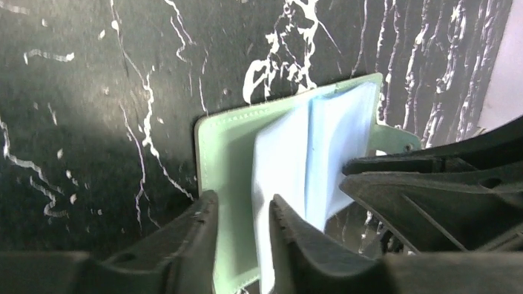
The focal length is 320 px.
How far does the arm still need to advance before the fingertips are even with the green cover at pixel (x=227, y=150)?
0.017 meters.
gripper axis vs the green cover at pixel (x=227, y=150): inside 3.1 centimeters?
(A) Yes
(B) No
A
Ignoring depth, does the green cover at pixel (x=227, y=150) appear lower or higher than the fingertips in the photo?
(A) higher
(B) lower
A
